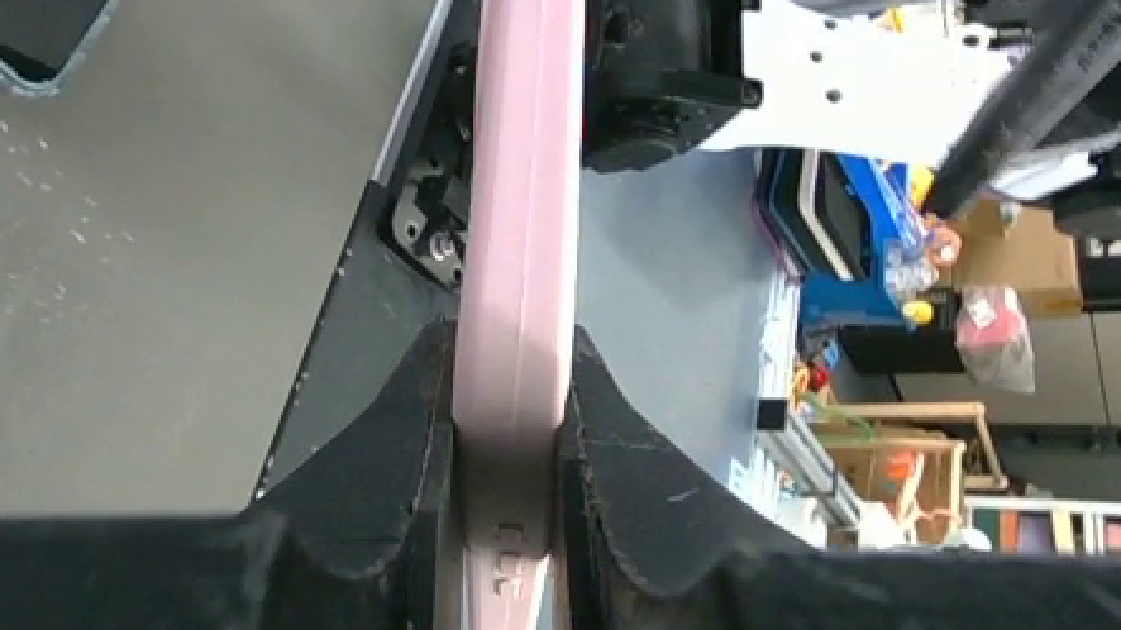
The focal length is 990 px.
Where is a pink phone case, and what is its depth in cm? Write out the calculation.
Location: (517, 322)
Opposite edges: (461, 308), (572, 316)
Size in pixels = √((572 − 461)² + (316 − 308)²) = 111 px
Physical size ≈ 1.1 cm
Distance from the camera = focal length × physical size / size in pixels = 990 × 1.1 / 111 = 9.8 cm
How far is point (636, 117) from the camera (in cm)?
43.1
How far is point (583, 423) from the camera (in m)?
0.103
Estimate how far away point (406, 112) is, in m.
0.491
